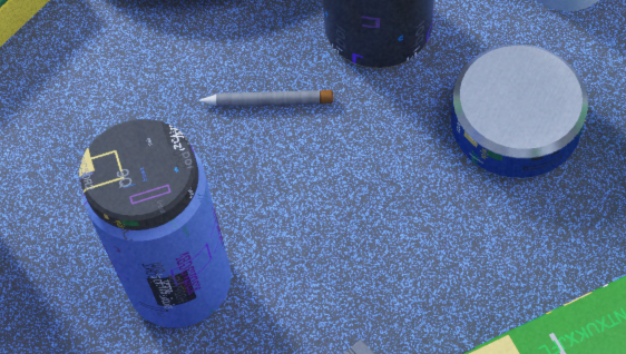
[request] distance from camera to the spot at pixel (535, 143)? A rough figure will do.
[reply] 72 centimeters
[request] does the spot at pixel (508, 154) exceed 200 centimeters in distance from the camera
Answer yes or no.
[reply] no
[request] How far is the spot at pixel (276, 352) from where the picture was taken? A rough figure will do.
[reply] 70 centimeters
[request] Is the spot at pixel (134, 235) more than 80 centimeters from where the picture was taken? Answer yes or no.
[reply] no
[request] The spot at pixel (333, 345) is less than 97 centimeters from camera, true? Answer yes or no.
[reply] yes
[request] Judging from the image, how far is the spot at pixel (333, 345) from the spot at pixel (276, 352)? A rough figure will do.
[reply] 3 centimeters
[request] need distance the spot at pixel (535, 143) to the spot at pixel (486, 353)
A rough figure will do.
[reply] 14 centimeters
